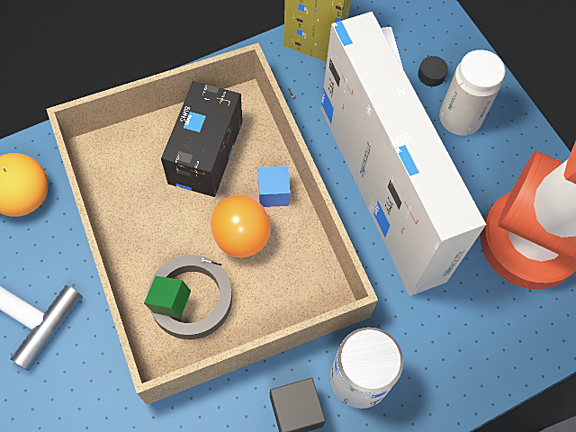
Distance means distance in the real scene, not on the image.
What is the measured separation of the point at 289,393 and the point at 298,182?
0.303 m

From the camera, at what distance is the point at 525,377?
93.6 centimetres

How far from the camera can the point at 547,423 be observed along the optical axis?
5.219ft

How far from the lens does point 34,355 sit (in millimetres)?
912

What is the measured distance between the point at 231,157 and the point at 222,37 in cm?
100.5

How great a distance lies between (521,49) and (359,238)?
1202 mm

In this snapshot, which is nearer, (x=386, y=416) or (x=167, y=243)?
(x=386, y=416)

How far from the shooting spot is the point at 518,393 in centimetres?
92.8

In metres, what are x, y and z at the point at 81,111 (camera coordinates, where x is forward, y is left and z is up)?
(1.007, 0.278, 0.141)

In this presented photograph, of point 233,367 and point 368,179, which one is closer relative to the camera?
point 233,367

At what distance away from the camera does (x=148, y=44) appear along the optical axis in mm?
1955

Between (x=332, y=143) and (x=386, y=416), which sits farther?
(x=332, y=143)

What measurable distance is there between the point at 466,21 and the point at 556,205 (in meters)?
0.486

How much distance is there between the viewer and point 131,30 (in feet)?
6.468

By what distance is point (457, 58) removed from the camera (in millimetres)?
1128

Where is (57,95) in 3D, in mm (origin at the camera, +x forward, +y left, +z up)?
(1885, 582, 303)

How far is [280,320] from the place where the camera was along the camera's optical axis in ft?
3.131
